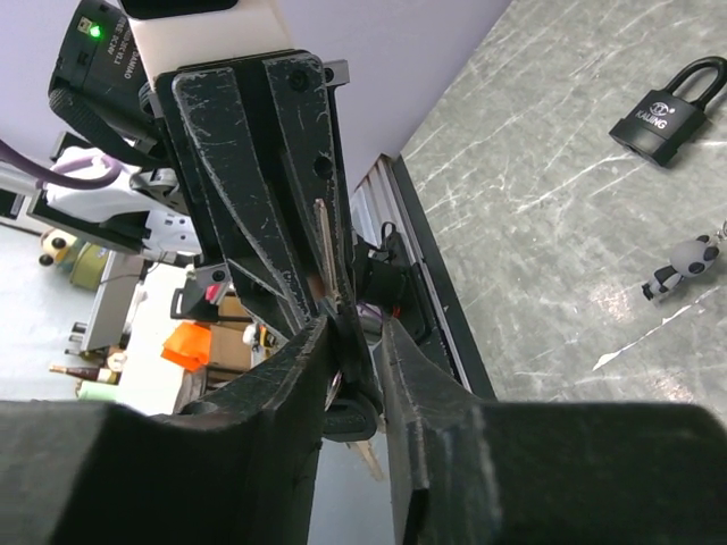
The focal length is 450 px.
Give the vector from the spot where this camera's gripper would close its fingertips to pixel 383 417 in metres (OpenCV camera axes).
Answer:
(0.009, 0.035, 0.014)

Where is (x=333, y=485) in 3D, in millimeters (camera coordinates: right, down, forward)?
(-55, 306, 632)

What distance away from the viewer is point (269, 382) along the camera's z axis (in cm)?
9.0

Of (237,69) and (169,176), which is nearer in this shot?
(237,69)

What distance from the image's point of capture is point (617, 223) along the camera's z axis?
394mm

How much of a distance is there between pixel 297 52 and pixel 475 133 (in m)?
0.486

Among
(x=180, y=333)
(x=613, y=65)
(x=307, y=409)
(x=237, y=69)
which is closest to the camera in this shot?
(x=307, y=409)

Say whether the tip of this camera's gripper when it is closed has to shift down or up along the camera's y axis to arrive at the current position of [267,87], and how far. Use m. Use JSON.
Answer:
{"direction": "up", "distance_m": 0.085}

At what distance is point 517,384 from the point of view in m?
0.431

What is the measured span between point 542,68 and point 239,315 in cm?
188.7

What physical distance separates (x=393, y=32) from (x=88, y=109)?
56.3 centimetres

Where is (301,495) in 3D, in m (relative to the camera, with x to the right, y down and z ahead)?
(-0.015, 0.050, 0.098)

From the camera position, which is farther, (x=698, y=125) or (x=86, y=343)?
(x=86, y=343)

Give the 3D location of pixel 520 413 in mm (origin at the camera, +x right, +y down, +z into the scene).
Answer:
(11, 11, 33)

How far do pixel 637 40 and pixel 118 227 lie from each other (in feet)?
1.862

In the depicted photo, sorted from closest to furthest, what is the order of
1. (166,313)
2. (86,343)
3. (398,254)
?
(398,254), (86,343), (166,313)

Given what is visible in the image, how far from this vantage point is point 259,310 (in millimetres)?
197

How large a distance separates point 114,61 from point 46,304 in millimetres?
2996

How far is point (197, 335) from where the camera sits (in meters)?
2.426

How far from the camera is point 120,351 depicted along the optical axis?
2.522 m

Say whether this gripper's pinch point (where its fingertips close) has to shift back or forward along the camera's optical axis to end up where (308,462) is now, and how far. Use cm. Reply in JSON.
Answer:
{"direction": "back", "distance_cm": 4.3}

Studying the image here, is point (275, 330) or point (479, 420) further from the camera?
point (275, 330)

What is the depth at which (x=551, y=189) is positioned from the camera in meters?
0.469

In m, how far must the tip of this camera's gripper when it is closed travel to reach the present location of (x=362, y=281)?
0.437

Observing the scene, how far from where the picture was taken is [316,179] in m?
0.165

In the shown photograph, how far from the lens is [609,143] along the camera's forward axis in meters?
0.425

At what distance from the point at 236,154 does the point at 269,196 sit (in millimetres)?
19
